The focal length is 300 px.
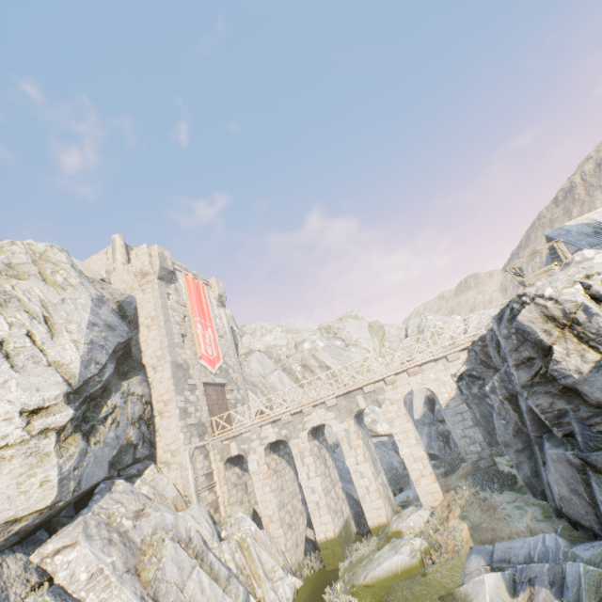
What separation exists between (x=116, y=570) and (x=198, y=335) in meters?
15.0

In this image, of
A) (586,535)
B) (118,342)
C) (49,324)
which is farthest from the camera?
(118,342)

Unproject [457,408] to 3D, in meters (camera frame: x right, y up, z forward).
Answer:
(8.25, -5.67, 15.86)

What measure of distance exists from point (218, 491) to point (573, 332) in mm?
19698

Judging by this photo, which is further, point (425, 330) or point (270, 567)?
point (425, 330)

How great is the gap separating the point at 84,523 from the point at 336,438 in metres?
22.6

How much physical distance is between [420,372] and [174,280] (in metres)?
19.3

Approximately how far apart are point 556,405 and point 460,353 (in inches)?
297

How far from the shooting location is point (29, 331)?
42.6ft

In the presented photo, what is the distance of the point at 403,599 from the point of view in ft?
32.1

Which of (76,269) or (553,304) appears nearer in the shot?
(553,304)

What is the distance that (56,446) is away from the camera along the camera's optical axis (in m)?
11.2

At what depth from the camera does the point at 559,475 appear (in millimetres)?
9125

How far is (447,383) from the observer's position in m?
16.3

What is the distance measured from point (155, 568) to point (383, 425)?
23684mm

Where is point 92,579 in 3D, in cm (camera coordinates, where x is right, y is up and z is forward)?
(-692, -927, 1000)

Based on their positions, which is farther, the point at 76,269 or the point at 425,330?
the point at 425,330

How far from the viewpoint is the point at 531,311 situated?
352 inches

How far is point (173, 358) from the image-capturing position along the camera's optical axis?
66.3ft

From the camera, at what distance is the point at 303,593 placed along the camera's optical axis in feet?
48.2

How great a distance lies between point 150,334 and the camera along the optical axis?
68.9 ft

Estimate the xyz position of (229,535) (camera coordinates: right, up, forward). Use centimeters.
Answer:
(-385, -1255, 1609)

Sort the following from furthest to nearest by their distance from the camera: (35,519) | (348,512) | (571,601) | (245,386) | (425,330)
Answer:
(425,330) → (245,386) → (348,512) → (35,519) → (571,601)
